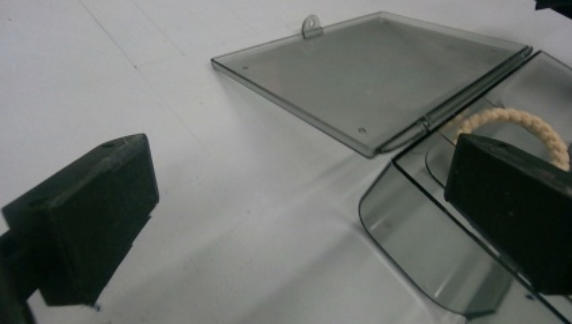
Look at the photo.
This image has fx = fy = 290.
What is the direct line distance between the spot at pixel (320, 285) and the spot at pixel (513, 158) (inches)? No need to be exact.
3

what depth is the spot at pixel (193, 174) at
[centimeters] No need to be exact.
14

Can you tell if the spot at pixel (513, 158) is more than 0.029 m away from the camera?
Yes.

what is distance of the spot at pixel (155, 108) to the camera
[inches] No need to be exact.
6

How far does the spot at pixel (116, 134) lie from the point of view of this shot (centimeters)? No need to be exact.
14

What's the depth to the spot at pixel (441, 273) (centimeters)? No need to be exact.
11

